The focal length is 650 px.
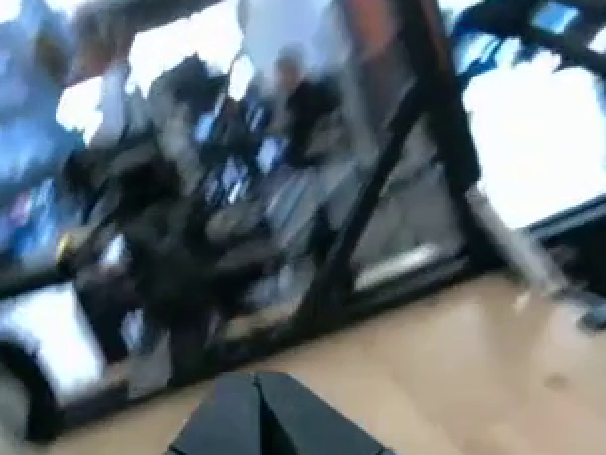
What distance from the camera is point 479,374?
23.20 inches

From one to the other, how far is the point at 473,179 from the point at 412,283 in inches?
5.44

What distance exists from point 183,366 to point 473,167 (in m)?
0.405

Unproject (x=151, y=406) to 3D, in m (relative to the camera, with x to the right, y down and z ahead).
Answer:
(-0.176, 0.209, 0.725)

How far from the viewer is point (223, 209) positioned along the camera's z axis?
1.945 feet

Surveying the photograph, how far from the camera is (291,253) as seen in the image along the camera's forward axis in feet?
3.307

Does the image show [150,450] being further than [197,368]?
No

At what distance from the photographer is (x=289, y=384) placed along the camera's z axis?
9.7 cm

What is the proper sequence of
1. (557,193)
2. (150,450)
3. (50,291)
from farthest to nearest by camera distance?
(50,291), (557,193), (150,450)

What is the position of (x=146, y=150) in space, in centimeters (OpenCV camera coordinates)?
(-14.1, -7.0, 56.7)

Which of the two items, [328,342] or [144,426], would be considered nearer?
[144,426]

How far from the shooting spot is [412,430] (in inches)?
20.82

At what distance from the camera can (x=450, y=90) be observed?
761mm

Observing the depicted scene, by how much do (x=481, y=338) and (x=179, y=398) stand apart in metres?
0.330

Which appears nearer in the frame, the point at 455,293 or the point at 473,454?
the point at 473,454

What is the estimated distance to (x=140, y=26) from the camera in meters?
3.778

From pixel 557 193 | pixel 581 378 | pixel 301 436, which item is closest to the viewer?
pixel 301 436

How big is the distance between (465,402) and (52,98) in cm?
151.2

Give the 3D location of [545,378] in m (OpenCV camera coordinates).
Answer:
(0.192, 0.123, 0.552)

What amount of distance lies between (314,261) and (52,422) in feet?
1.372

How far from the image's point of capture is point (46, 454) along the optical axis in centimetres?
68.1

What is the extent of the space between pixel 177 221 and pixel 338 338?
0.293 m

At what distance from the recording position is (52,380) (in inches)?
22.20
